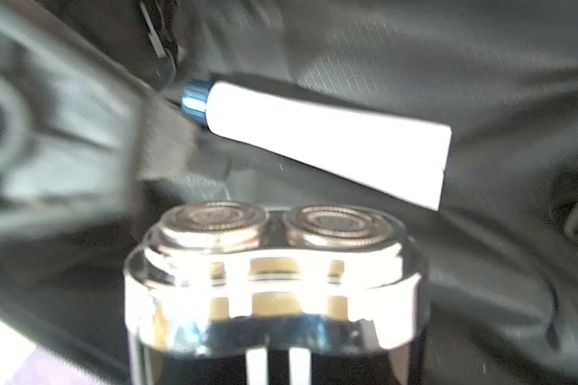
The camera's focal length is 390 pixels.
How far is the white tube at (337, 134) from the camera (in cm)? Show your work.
True size ≈ 16.9 cm
Edge pixels: (186, 84), (444, 170)
Size in the image = √((444 - 186)² + (170 - 84)²) = 272 px
Distance = focal length × true size / size in the image = 390 × 16.9 / 272 = 24.2 cm
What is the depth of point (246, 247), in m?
0.062
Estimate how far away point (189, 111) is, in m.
0.251
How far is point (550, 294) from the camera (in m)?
0.189
